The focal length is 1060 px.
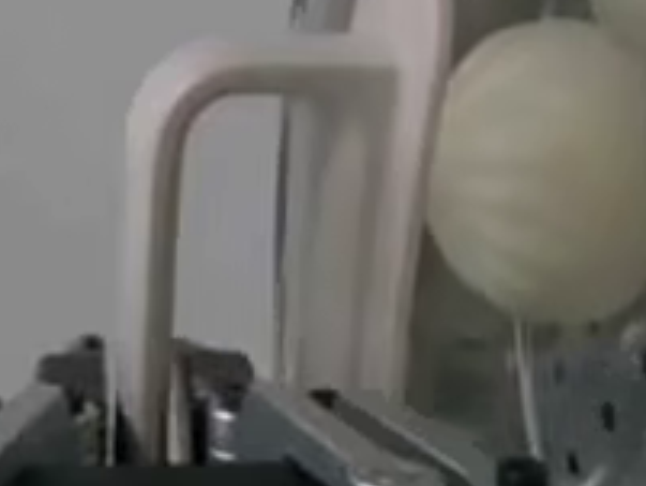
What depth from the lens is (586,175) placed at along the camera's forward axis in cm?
26.1

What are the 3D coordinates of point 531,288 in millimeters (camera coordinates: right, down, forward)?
(48, 10, 275)

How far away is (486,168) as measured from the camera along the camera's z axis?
0.272 m

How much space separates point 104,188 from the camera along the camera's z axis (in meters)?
0.484

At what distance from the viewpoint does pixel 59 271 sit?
1.611 ft

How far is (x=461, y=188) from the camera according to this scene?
0.276 m

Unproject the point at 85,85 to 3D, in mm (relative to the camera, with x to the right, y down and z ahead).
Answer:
(-107, -70, 466)

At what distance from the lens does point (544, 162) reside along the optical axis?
26.4cm

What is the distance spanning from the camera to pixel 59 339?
1.645ft

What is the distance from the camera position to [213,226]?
1.657 feet

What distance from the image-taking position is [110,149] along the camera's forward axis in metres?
0.479

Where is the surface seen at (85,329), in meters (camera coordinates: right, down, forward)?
(-0.114, 0.042, 0.503)
